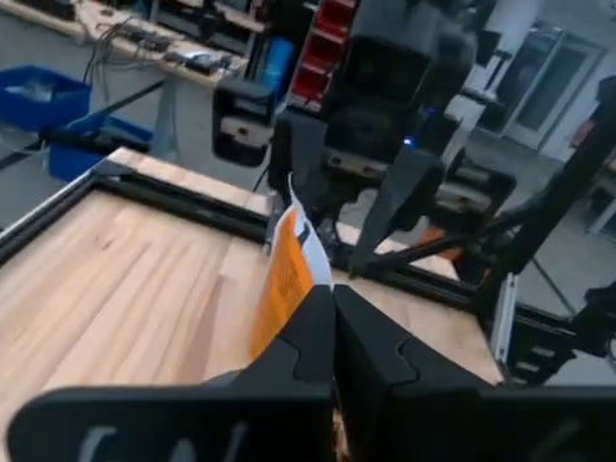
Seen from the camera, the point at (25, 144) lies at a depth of 232.2 centimetres.
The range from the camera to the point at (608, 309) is 78.3 centimetres.
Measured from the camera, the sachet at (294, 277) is 11.7 centimetres away.
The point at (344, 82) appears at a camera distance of 25.1 centimetres.
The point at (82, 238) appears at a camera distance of 58.3 centimetres.
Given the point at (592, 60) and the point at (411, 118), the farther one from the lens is the point at (592, 60).
